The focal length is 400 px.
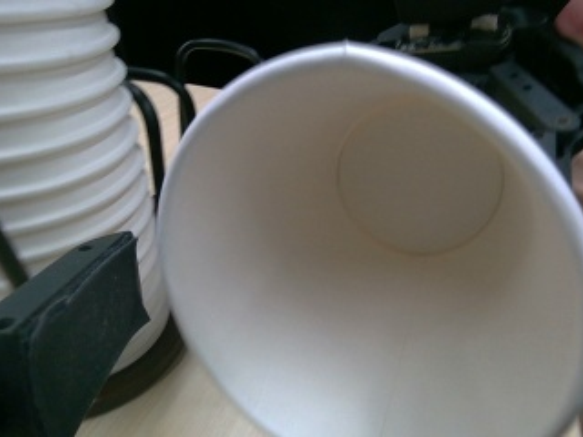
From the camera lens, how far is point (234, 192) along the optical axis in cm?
7.6

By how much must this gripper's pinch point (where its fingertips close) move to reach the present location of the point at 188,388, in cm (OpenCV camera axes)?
(-6.1, 7.7, 8.2)

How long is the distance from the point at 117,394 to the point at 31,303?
125 mm

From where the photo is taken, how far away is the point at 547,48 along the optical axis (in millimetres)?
150

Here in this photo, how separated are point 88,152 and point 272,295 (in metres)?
0.089

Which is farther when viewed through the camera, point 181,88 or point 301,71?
point 181,88

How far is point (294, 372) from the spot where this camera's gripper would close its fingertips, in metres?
0.038

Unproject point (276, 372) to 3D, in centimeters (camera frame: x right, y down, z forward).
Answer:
(-0.3, 3.4, 8.6)

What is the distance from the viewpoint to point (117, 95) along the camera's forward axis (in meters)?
0.146

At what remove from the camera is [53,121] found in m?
0.121

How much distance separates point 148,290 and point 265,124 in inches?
5.77

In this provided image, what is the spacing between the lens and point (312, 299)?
0.306 feet

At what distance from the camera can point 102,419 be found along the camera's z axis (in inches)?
7.09

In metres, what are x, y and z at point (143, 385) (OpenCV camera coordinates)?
(-0.071, 0.080, 0.189)

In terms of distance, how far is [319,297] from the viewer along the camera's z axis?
0.094 metres

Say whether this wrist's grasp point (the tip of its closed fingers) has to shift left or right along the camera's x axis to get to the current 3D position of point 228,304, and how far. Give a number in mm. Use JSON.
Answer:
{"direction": "left", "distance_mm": 23}

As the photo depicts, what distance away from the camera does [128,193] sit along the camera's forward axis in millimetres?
159

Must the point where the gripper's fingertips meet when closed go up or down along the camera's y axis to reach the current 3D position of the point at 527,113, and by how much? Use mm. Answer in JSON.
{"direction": "up", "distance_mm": 40}

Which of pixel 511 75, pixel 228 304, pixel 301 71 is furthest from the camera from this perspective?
pixel 511 75

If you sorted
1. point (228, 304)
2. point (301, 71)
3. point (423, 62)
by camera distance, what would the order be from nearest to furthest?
point (301, 71)
point (228, 304)
point (423, 62)

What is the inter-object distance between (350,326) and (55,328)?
6.4 cm

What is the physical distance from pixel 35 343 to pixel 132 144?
0.328 feet

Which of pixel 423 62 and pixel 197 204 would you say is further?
pixel 423 62

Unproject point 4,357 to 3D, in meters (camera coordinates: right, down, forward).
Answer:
(-0.051, 0.025, 0.070)

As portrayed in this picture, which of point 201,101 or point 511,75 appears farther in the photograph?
point 201,101

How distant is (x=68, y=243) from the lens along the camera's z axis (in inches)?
5.57
